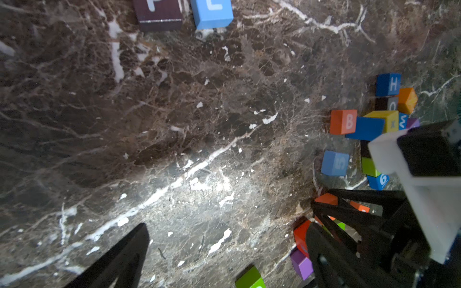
> The distance from the gripper fingertips to the orange block located at 407,95 is what in centimetres?
Roughly 35.5 centimetres.
